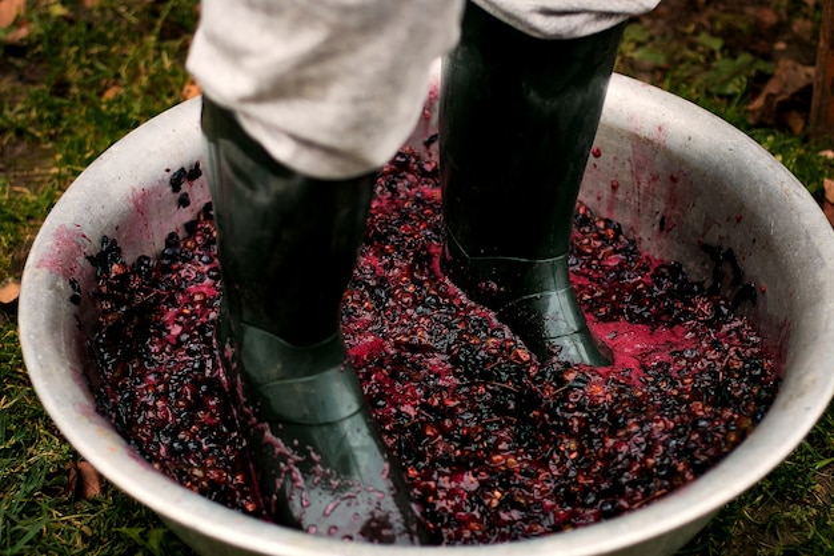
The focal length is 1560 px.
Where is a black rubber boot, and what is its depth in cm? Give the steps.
Location: (299, 339)
Edge pixels: (227, 111), (347, 535)
Size in the image = sqrt((347 - 227)**2 + (535 - 111)**2) = 441 px
True size ~ 32.0 cm
Distance = focal length * true size / size in the image = 1560 * 32.0 / 441 = 113.2 cm
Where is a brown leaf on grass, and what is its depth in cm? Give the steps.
Location: (781, 96)
Edge pixels: (765, 123), (801, 64)
Size in the image = sqrt((801 - 765)**2 + (123 - 64)**2) = 69 px
True size ~ 7.9 cm
Distance = focal length * true size / size in the image = 1560 * 7.9 / 69 = 178.6 cm
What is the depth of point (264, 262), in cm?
108.3
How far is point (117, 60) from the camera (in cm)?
188.0
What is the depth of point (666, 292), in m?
1.413
